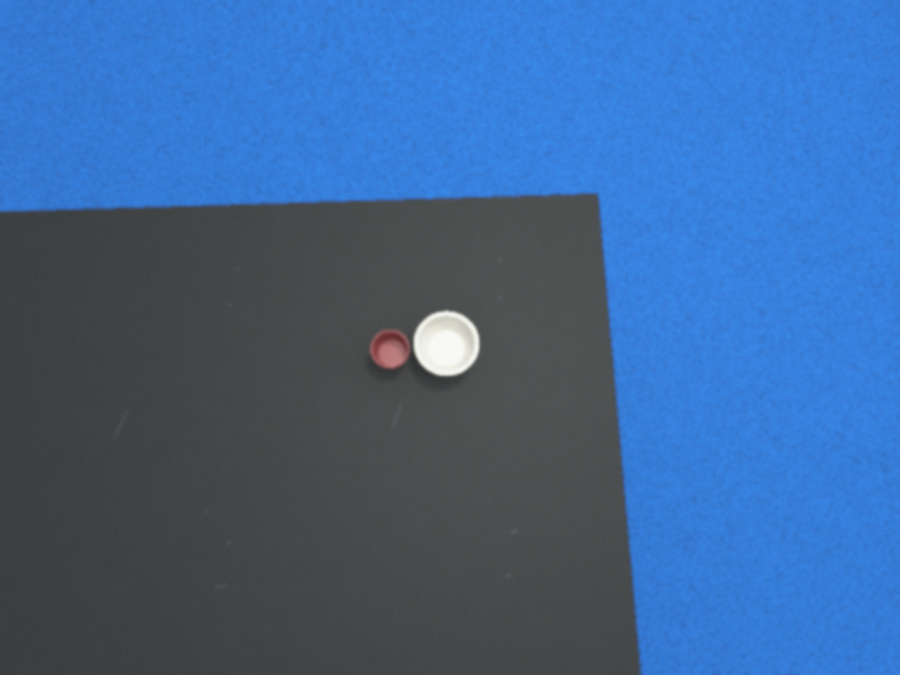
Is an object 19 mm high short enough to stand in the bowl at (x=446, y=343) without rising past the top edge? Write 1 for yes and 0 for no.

1

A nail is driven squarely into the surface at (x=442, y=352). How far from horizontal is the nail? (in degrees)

89

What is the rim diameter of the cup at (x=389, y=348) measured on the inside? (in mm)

47

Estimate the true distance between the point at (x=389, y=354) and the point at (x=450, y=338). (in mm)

87

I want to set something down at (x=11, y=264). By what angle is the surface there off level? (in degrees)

0

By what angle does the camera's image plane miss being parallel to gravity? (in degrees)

78

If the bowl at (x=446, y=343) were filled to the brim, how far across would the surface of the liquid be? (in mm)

76

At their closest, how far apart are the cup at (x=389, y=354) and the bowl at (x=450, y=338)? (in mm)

8

